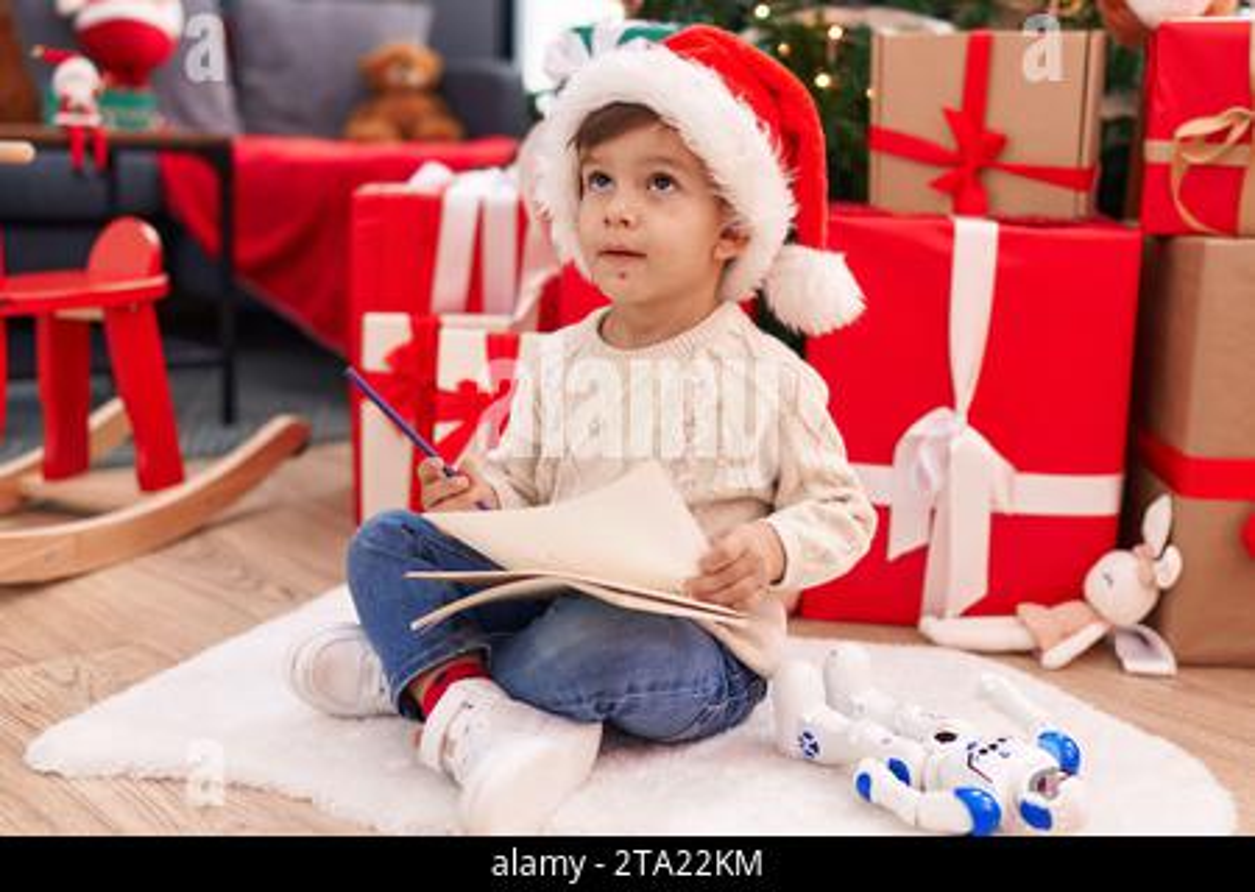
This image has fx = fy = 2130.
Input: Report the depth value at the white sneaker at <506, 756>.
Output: The white sneaker at <506, 756> is at a depth of 1.617 m.
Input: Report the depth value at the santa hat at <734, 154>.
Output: The santa hat at <734, 154> is at a depth of 1.709 m.
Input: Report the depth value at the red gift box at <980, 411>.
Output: The red gift box at <980, 411> is at a depth of 2.082 m.
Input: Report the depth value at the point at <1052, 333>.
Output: The point at <1052, 333> is at a depth of 2.065 m.
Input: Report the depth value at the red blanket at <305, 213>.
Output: The red blanket at <305, 213> is at a depth of 3.253 m.
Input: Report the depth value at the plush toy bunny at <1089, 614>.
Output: The plush toy bunny at <1089, 614> is at a depth of 2.053 m.
